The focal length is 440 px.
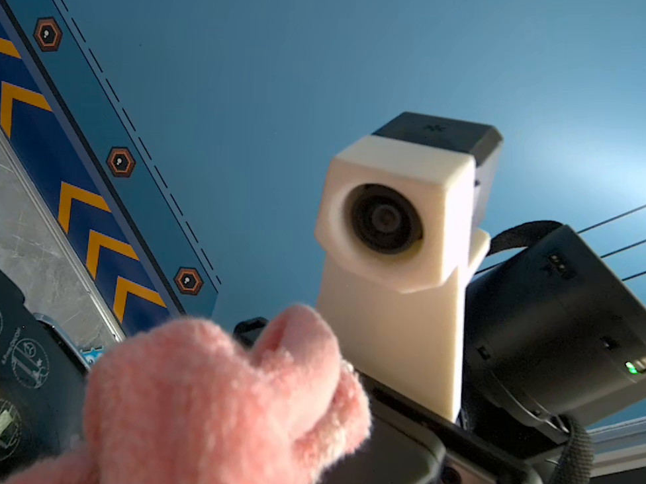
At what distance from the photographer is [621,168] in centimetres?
60.5

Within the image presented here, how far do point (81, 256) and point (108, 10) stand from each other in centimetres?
35.5

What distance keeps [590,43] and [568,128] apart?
8.4cm

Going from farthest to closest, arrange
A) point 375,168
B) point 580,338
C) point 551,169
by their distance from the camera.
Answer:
point 551,169, point 580,338, point 375,168

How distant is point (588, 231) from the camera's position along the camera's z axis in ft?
2.05

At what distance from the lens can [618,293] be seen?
0.678 feet

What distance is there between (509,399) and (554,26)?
0.47m

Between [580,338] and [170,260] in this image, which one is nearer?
[580,338]

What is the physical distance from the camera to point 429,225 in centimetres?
12.5

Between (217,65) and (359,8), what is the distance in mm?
183

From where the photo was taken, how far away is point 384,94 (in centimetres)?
58.0

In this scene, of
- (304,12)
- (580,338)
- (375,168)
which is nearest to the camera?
(375,168)

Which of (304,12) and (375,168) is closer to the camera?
(375,168)

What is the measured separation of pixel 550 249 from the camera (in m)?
0.23

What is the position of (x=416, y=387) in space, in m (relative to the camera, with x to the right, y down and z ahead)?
(0.026, 0.042, 0.154)

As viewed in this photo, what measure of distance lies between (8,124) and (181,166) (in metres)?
0.29

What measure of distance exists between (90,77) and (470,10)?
486 millimetres

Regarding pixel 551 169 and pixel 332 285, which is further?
pixel 551 169

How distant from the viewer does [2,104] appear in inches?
22.62

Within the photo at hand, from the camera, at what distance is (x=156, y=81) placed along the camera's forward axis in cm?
57.1

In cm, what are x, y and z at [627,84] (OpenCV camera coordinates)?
(30.7, -16.0, 57.9)

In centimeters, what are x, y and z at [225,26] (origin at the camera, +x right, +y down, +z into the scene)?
(-12.6, -26.2, 55.3)

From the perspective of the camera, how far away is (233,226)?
24.91 inches
